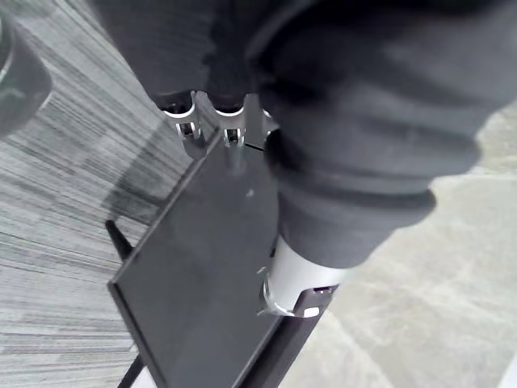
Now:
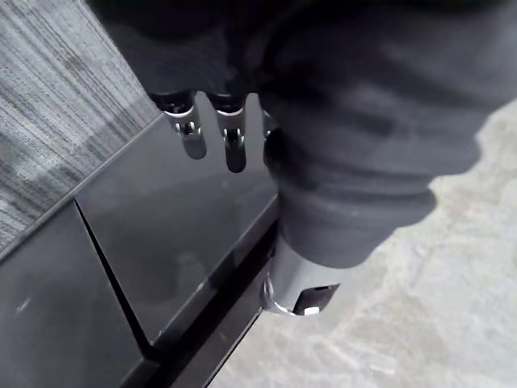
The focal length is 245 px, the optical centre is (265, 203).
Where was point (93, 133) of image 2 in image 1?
hidden
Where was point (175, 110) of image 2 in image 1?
on the gripper
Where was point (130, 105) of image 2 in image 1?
hidden
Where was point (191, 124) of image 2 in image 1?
on the gripper
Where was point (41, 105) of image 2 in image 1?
hidden
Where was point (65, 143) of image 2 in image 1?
hidden
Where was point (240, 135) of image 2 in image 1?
on the gripper
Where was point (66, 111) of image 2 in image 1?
hidden
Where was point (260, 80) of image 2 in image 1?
on the gripper
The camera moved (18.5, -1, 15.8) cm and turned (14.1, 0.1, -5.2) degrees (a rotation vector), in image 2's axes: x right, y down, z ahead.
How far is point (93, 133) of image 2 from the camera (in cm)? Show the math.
In image 1: hidden, so can't triangulate
Estimated depth ≈ 55.1 cm
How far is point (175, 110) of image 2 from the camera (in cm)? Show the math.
In image 1: it moves with the camera, so can't triangulate
Estimated depth ≈ 13.7 cm
